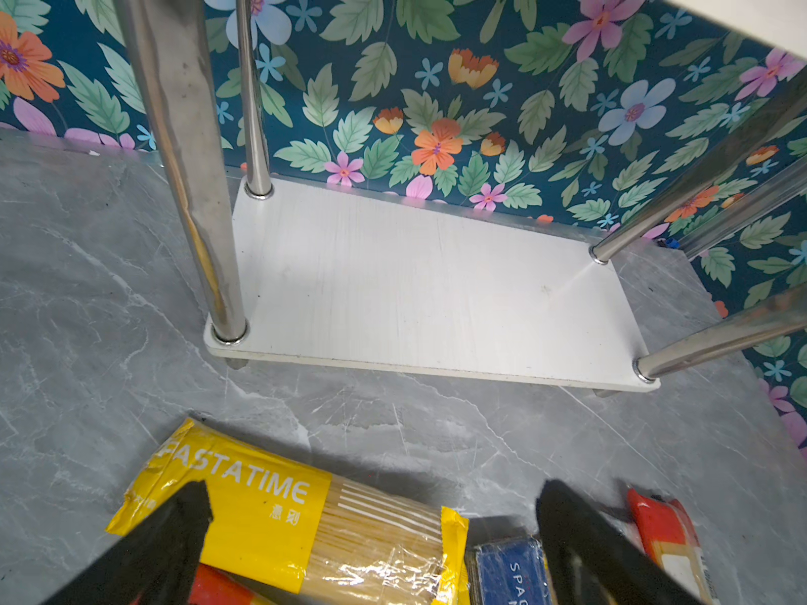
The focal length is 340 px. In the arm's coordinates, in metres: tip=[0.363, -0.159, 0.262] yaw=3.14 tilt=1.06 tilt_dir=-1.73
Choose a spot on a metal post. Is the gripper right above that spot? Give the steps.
Metal post: at (184, 157)
Spot straight below the gripper: (301, 530)
Gap right in the image ≈ -0.080 m
Gap up in the image ≈ 0.118 m
Image right, in the arm's axes = (cos(yaw), sin(yaw)) = (cos(3.14), sin(3.14)) = (-1.000, 0.002)
Image up, in the arm's axes = (-sin(yaw), cos(yaw)) = (-0.002, -1.000)
Move = gap right · image right + gap up · image up = -0.080 · (-1.000, 0.002) + 0.118 · (-0.002, -1.000) = (0.080, -0.118) m
New position = tip + move = (0.363, -0.159) + (0.080, -0.118) = (0.443, -0.277) m
Distance to move = √(0.080² + (-0.118)²) = 0.143 m
Lined up (within 0.02 m)? 0.143 ≥ 0.02, so no
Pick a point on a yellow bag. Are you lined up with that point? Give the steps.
Yellow bag: at (279, 515)
Spot straight below the gripper: (301, 530)
Gap right in the image ≈ -0.018 m
Gap up in the image ≈ 0.010 m
Image right, in the arm's axes = (cos(yaw), sin(yaw)) = (cos(3.14), sin(3.14)) = (-1.000, 0.002)
Image up, in the arm's axes = (-sin(yaw), cos(yaw)) = (-0.002, -1.000)
Move = gap right · image right + gap up · image up = -0.018 · (-1.000, 0.002) + 0.010 · (-0.002, -1.000) = (0.018, -0.010) m
New position = tip + move = (0.363, -0.159) + (0.018, -0.010) = (0.381, -0.169) m
Distance to move = √(0.018² + (-0.010)²) = 0.021 m
Lined up (within 0.02 m)? 0.021 ≥ 0.02, so no
